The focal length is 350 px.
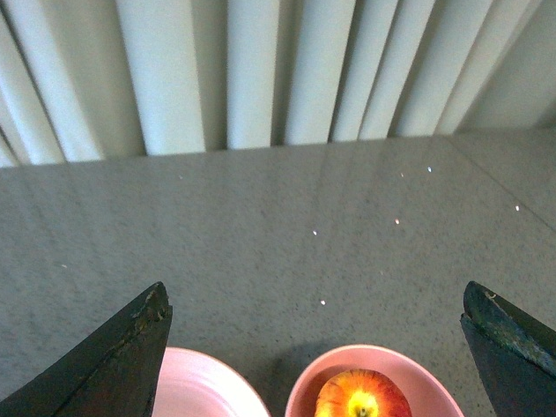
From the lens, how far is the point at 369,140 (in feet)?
2.158

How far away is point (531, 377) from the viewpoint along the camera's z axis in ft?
0.241

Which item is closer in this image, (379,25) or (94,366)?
(94,366)

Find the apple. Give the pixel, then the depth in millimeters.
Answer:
[362, 398], 249 millimeters

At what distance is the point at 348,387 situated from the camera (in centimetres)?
25.4

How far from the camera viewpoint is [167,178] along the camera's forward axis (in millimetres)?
517

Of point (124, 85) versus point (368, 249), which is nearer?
point (368, 249)

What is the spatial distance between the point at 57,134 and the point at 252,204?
286mm

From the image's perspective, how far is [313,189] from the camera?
0.532 metres

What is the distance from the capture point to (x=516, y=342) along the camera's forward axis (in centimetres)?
7.7

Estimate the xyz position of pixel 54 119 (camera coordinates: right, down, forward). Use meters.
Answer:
(-0.298, -0.118, 0.466)

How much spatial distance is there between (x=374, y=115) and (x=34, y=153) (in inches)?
20.79

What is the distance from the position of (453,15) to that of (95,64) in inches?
20.37

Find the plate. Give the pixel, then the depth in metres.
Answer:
(203,389), 0.283 metres

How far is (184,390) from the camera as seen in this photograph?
28.5 centimetres

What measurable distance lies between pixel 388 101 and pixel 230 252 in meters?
0.378

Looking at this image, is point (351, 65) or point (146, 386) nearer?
point (146, 386)

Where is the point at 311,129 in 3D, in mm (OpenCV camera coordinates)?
(56, -133, 594)

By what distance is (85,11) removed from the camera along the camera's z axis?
0.411 meters
